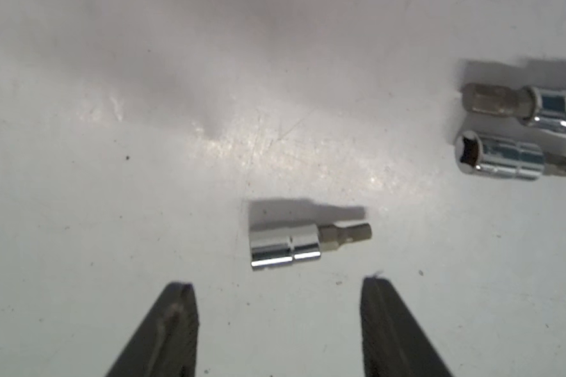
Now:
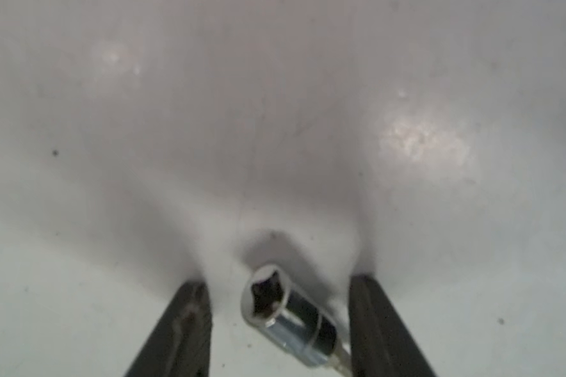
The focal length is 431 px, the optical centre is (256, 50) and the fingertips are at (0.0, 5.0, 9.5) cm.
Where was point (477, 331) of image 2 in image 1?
[406, 282]
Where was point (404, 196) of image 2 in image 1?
[347, 180]
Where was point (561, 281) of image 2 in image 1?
[455, 238]
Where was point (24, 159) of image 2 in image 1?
[107, 163]
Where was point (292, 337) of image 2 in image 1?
[280, 258]
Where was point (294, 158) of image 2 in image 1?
[277, 156]
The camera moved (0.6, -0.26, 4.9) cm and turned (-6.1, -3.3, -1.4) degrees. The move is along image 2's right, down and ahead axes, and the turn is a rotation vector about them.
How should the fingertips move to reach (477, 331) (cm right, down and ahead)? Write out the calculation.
In image 1: (406, 282)
Lens distortion: small
Corrected for the turn = (406, 282) rotated by (6.1, 3.3, 1.4) degrees = (421, 234)
Parallax in y = 234 − 331 = -97 px
Pixels from centre = 234 − 50 = 184 px
Depth = (focal length × move down − pixels from centre × move ahead) / parallax = (431 × (-0.26) − 184 × 4.9) / (-97) = (-112.06 − 901.6) / (-97) = -1013.66 / (-97) = 10.5 cm
Right of the camera ≈ 5.4 cm
Down from the camera ≈ 6.5 cm
From the fingertips = (right, down, depth) − fingertips = (5.4, 6.5, 10.5) − (0.0, 5.0, 9.5) = (5.4, 1.5, 1.0) cm
Would closing now pinch that exact spot? no
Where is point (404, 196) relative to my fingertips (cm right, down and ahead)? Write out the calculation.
In image 1: (347, 180)
Lens distortion: small
Corrected for the turn = (347, 180) rotated by (6.1, 3.3, 1.4) degrees = (368, 135)
Parallax in y = 135 − 196 = -61 px
Pixels from centre = 135 − 50 = 85 px
Depth = (focal length × move down − pixels from centre × move ahead) / parallax = (431 × (-0.26) − 85 × 4.9) / (-61) = (-112.06 − 416.5) / (-61) = -528.56 / (-61) = 8.7 cm
Right of the camera = (x − centre x) × depth / focal length = (404 − 256) × 8.7 / 431 = 3.0 cm
Down from the camera = (y − centre y) × depth / focal length = (196 − 50) × 8.7 / 431 = 2.9 cm
From the fingertips = (right, down, depth) − fingertips = (3.0, 2.9, 8.7) − (0.0, 5.0, 9.5) = (3.0, -2.1, -0.8) cm
Would closing now pinch that exact spot? no
